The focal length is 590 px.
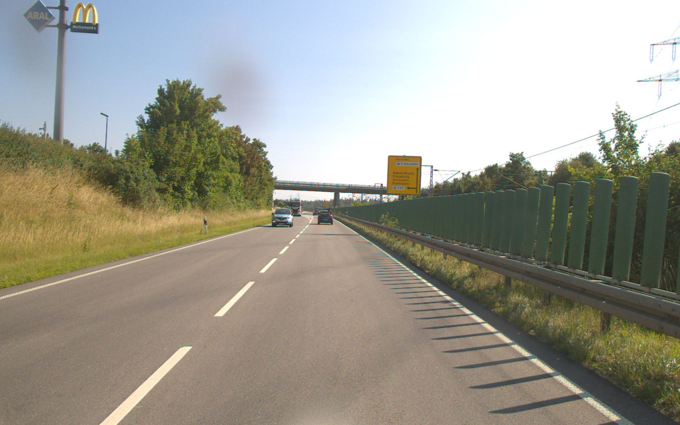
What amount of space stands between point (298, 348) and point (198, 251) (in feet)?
48.2

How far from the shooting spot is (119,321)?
315 inches

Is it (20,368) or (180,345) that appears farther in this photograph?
(180,345)

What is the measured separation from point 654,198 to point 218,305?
6.30 m

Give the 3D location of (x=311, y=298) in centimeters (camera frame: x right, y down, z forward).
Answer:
(-49, 142, 1036)

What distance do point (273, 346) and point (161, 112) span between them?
44.5m

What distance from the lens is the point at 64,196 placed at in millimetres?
24455

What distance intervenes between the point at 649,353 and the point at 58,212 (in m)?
21.8

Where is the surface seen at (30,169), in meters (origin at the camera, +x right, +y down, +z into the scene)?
(-14.57, -1.94, 28.03)

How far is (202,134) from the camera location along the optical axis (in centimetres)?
4670

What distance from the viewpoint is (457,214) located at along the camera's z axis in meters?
15.8

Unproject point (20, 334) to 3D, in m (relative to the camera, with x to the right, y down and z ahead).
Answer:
(-3.83, 1.39, 7.14)

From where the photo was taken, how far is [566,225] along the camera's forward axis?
29.8ft

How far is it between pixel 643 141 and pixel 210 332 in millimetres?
9304

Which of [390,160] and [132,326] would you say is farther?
[390,160]

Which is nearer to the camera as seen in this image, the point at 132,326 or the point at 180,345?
the point at 180,345

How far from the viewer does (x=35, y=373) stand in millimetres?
5468

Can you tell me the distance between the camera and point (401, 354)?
642 centimetres

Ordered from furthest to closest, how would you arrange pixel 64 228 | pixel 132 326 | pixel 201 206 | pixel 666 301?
pixel 201 206 > pixel 64 228 > pixel 132 326 > pixel 666 301

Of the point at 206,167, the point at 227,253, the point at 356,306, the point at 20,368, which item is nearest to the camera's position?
the point at 20,368

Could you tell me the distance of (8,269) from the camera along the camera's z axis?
42.7 ft

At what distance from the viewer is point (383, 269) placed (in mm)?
15469

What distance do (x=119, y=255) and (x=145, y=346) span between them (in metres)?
11.4
